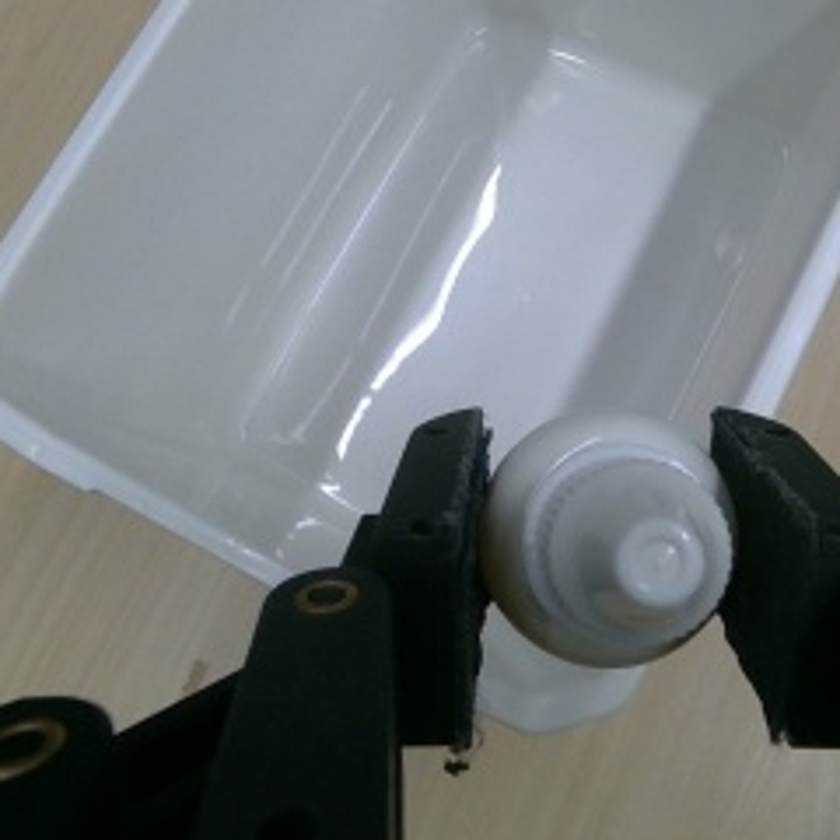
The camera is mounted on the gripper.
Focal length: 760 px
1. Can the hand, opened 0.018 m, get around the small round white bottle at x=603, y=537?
no
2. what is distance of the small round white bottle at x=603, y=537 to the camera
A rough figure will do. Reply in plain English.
Close to 0.08 m.
